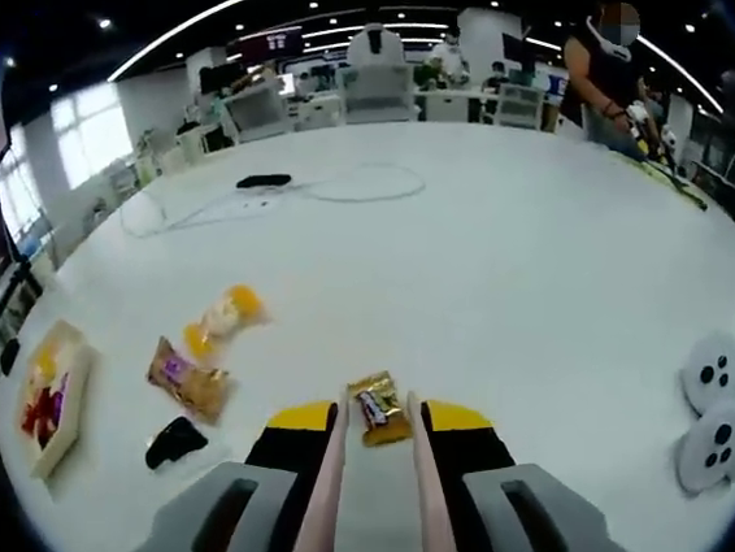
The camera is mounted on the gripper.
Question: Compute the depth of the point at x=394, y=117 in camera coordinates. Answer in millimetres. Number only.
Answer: 1496

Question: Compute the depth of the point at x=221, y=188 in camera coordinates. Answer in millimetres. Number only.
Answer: 469

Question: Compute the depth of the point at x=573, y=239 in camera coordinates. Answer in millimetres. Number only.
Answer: 243

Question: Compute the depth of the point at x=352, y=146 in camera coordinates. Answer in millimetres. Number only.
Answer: 571

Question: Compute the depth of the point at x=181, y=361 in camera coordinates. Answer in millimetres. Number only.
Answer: 153

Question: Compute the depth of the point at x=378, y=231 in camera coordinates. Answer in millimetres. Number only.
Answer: 282

